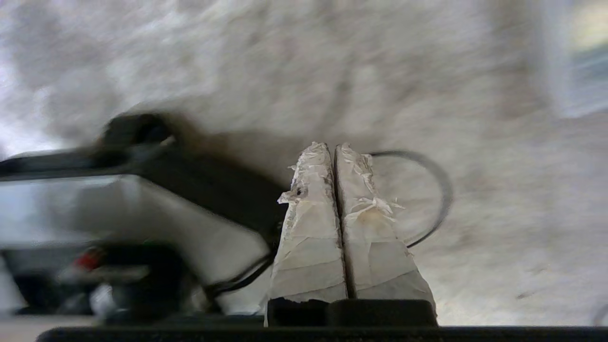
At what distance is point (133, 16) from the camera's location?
0.47 m

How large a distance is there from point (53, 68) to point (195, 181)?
38.2 centimetres

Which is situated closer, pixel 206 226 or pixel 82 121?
pixel 206 226

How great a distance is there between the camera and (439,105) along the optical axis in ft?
1.60

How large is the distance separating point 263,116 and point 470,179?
1.258ft

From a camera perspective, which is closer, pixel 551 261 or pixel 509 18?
pixel 509 18

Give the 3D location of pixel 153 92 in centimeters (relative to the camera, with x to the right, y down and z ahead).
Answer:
(-26.1, -13.7, 52.3)

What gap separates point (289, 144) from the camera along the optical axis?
1.787 feet

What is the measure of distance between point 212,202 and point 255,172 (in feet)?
0.71

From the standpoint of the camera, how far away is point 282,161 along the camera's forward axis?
1.848 feet

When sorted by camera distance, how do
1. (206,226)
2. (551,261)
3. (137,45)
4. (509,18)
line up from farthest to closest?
1. (551,261)
2. (137,45)
3. (509,18)
4. (206,226)

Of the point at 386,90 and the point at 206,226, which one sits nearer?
the point at 206,226

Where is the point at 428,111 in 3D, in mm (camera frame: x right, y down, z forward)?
(200, -99, 496)

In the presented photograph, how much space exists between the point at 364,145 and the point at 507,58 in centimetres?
24.6

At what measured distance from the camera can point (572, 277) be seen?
2.012 feet

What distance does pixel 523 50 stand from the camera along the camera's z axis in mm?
435

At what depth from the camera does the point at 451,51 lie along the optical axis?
449 millimetres

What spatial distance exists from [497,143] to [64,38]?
734mm

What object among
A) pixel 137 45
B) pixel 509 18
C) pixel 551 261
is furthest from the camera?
pixel 551 261

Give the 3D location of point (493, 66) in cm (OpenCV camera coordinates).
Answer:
(28.1, -15.8, 45.2)

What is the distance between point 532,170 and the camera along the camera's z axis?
522 millimetres

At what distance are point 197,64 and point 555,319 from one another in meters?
0.91

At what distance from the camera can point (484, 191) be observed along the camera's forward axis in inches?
21.74
